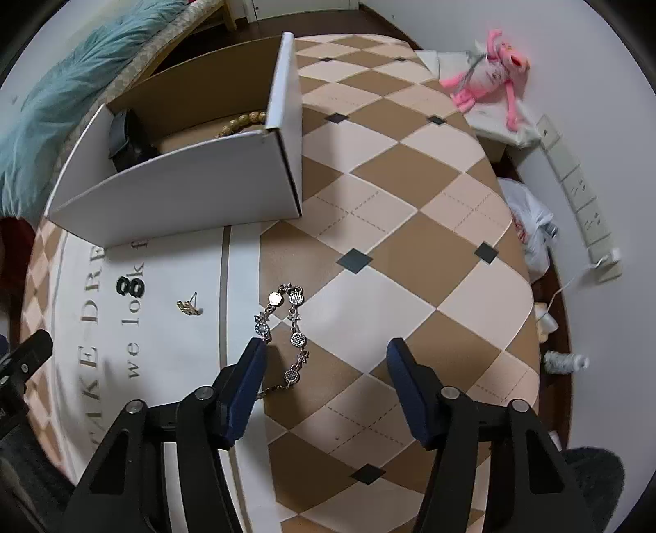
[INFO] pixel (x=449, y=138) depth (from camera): 16.0 cm
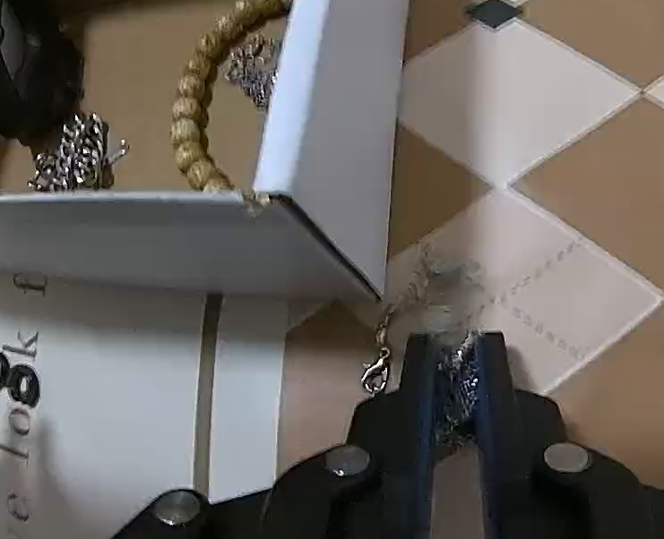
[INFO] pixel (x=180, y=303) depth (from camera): 15.6 cm
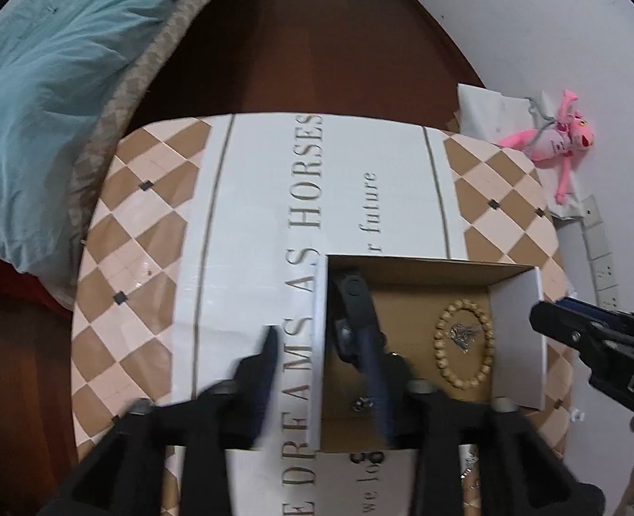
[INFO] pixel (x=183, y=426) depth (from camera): 6.4 cm
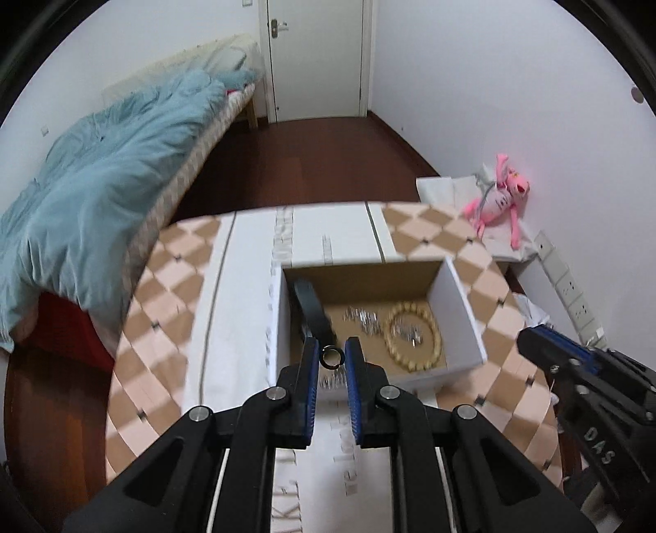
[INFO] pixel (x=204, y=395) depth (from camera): 22.8 cm
